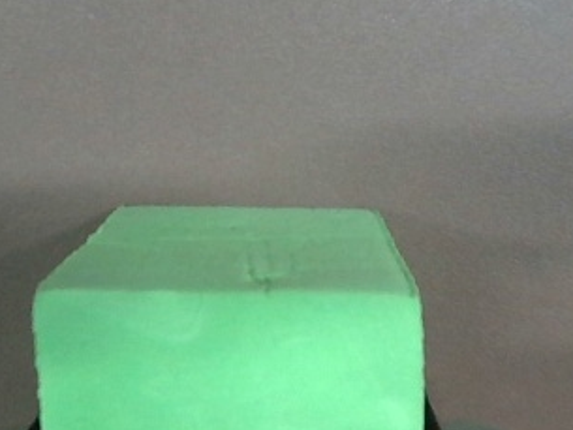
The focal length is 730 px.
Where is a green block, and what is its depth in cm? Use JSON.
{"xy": [228, 353], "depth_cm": 10.4}
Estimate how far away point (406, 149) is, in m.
0.172
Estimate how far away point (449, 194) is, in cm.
17.3
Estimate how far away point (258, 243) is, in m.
0.134
